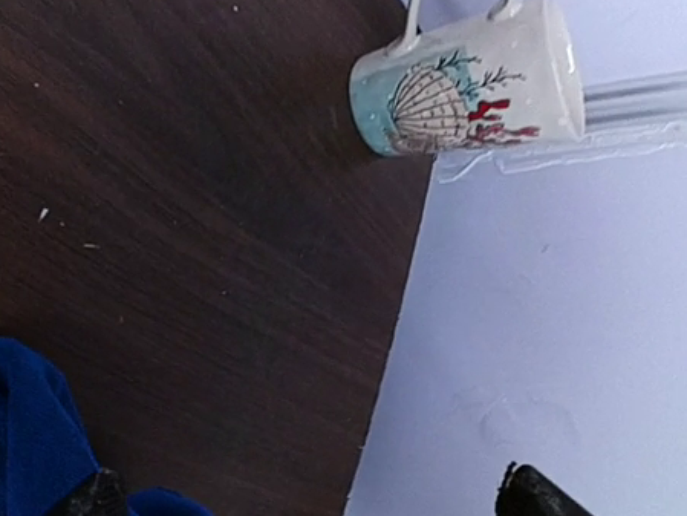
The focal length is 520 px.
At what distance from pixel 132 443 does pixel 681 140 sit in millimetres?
459

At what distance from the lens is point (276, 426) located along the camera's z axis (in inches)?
10.48

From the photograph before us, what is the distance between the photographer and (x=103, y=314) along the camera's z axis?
7.41 inches

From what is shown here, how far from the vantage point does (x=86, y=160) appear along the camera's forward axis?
18.3 centimetres

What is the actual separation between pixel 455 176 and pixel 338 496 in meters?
0.316

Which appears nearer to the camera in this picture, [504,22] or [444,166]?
[504,22]

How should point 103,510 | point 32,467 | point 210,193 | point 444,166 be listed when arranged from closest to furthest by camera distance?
1. point 103,510
2. point 32,467
3. point 210,193
4. point 444,166

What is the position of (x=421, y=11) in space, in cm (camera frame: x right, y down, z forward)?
(7.0, -21.0, 40.8)

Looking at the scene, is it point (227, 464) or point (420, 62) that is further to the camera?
point (420, 62)

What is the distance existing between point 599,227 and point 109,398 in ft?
1.225

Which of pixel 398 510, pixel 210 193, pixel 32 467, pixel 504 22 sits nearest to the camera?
pixel 32 467

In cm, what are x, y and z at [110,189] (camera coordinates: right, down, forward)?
(-9.3, -2.7, 19.2)

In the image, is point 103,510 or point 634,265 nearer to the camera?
point 103,510

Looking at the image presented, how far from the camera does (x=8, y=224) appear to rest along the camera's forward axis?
0.513 feet

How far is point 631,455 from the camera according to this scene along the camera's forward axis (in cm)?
29.5

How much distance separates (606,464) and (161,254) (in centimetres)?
30.5

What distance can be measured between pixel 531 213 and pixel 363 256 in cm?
18.3

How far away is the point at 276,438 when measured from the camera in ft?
0.872

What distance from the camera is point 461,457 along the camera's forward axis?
36.0cm

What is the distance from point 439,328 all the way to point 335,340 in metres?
0.143

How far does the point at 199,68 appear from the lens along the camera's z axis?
230mm

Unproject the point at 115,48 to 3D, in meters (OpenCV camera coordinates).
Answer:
(-0.096, -0.088, 0.192)

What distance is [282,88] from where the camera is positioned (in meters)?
0.278
